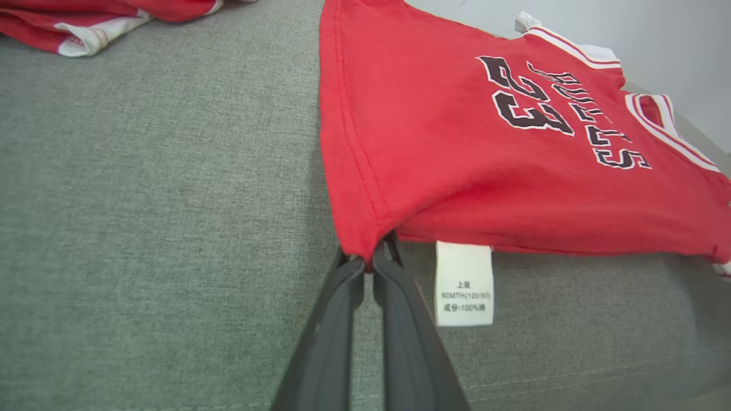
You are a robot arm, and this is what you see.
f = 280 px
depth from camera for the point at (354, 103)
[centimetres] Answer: The camera is 17.3cm from the point at (354, 103).
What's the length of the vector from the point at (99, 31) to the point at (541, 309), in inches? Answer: ~11.5in
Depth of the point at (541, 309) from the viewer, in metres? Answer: Its depth is about 0.151m.
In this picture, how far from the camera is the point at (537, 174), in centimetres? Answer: Close to 17.0cm.
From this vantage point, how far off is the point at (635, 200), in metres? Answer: Somewhere near 0.187m.
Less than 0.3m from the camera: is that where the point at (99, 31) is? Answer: yes
